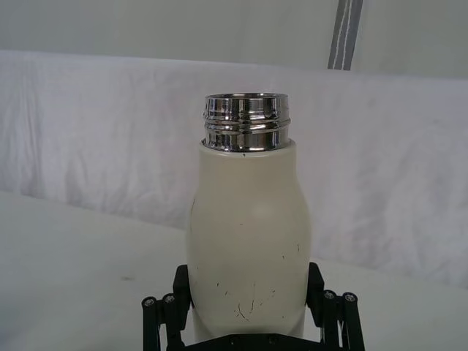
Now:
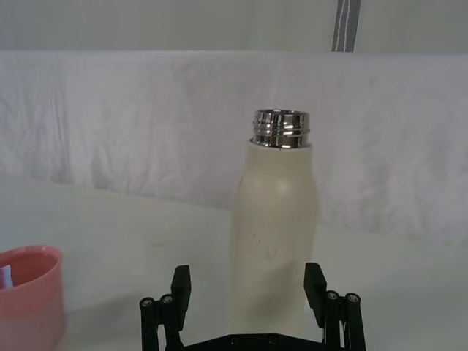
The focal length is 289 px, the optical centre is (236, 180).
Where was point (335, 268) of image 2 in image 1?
hidden
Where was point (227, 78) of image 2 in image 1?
[215, 92]
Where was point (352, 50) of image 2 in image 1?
[349, 68]
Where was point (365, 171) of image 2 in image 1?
[360, 201]
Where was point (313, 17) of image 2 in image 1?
[311, 31]
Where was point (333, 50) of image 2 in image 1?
[329, 67]
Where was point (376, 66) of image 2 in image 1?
[378, 89]
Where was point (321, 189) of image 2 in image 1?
[312, 218]
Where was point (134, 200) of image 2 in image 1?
[107, 221]
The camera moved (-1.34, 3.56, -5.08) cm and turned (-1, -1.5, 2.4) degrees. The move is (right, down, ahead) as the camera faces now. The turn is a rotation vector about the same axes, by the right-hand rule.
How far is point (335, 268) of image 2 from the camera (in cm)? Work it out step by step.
In image 1: hidden, so can't triangulate
Depth ≈ 40.8 cm
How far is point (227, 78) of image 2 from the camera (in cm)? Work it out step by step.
In image 1: (215, 92)
Lens distortion: small
With the camera's turn undone = (215, 92) rotated by (1, 1.5, -2.4) degrees = (219, 87)
Disparity in y = 87 − 78 = 9 px, too small to triangulate
Depth ≈ 56.9 cm
